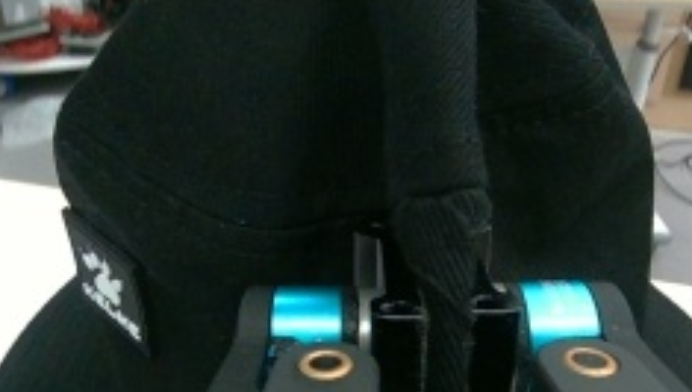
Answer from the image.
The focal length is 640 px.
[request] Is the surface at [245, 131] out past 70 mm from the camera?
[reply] yep
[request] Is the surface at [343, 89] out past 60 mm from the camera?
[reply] yep
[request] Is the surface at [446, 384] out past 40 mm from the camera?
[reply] yep
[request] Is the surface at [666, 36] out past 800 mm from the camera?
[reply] yep
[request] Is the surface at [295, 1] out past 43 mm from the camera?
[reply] yep
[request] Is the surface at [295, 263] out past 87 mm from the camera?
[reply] yep
